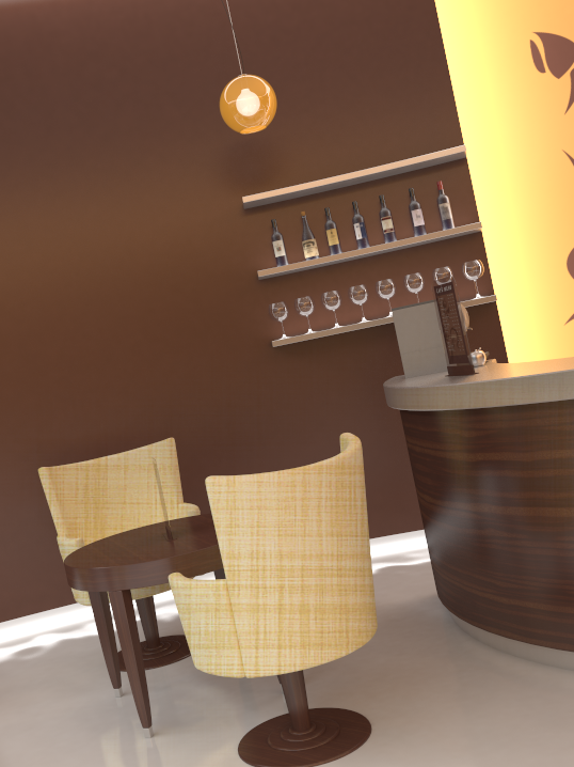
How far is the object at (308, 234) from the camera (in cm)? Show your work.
Edges: (303, 212), (312, 259)
True size ≈ 28.8 cm
Apparent size = √((312 − 303)² + (259 − 212)²) = 48 px
Focal length ≈ 950 px
Distance from the camera = focal length × true size / apparent size = 950 × 28.8 / 48 = 570.0 cm
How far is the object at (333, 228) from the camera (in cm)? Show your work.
Edges: (326, 207), (336, 254)
True size ≈ 28.9 cm
Apparent size = √((336 − 326)² + (254 − 207)²) = 48 px
Distance from the camera = focal length × true size / apparent size = 950 × 28.9 / 48 = 572.0 cm
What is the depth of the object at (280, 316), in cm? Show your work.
Edges: (277, 302), (286, 338)
True size ≈ 22.6 cm
Apparent size = √((286 − 277)² + (338 − 302)²) = 37 px
Distance from the camera = focal length × true size / apparent size = 950 × 22.6 / 37 = 580.3 cm
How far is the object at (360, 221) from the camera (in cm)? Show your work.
Edges: (354, 201), (363, 248)
True size ≈ 28.7 cm
Apparent size = √((363 − 354)² + (248 − 201)²) = 48 px
Distance from the camera = focal length × true size / apparent size = 950 × 28.7 / 48 = 568.0 cm
